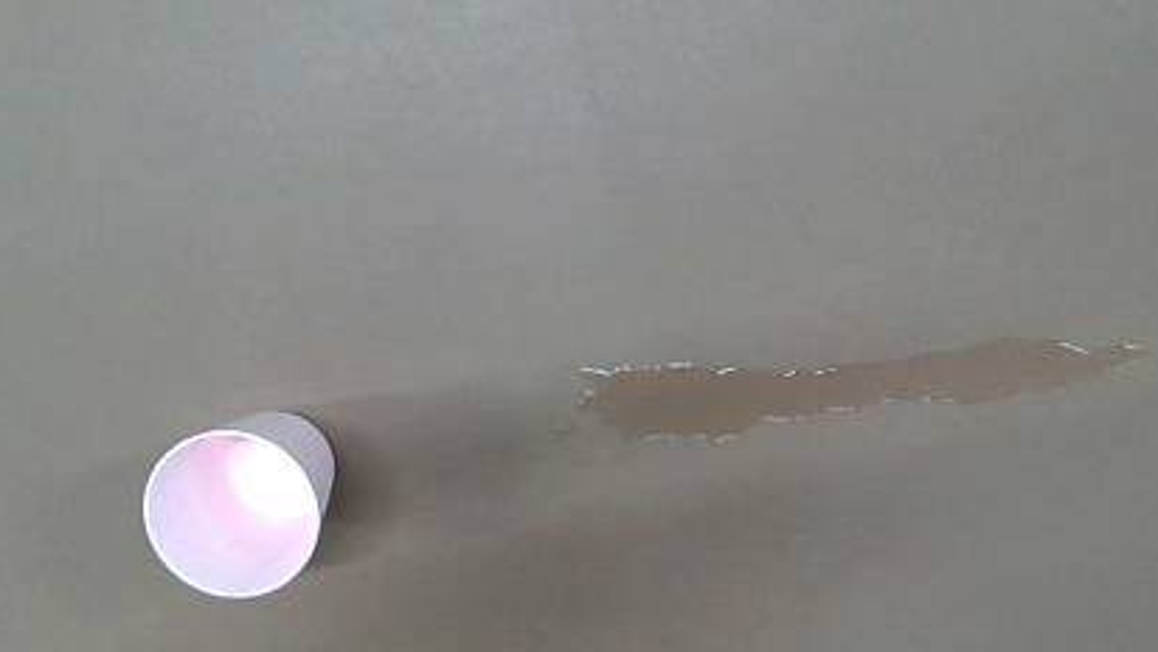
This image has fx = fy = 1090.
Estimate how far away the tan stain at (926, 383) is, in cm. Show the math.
Actual size: about 27.3 cm
Edges: (580, 409), (1118, 369)
Size in the image = sqrt((1118 - 580)^2 + (409 - 369)^2) = 539 px
Distance = focal length * actual size / size in the image = 1090 * 27.3 / 539 = 55.2 cm
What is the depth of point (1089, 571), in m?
0.569
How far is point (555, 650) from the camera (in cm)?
57.4
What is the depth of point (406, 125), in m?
0.520
